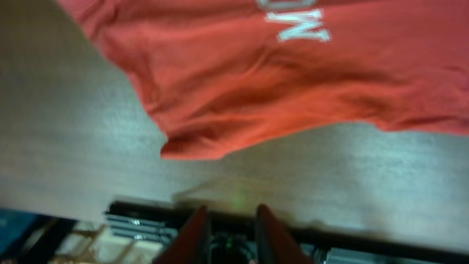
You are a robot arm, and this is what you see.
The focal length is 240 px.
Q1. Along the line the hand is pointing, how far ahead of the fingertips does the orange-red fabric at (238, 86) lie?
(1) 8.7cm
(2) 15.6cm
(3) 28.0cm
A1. 2

